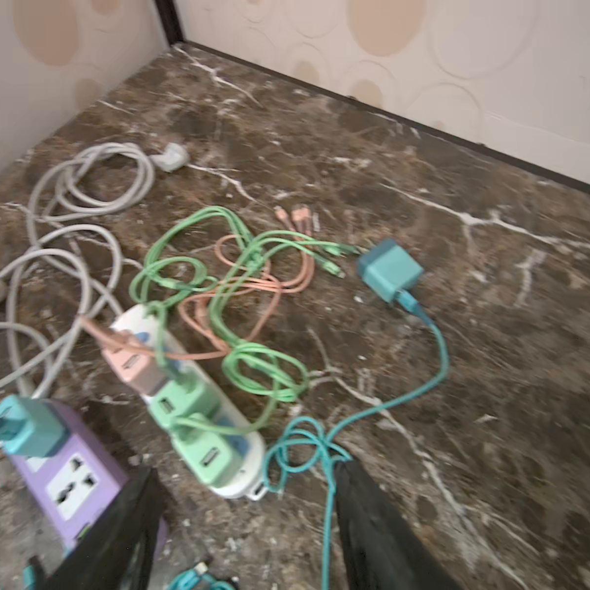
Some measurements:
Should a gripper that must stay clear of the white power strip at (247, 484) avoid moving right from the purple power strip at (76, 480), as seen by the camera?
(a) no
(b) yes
(b)
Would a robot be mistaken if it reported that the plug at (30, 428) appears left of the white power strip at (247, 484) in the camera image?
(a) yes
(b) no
(b)
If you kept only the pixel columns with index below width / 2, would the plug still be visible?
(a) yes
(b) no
(a)
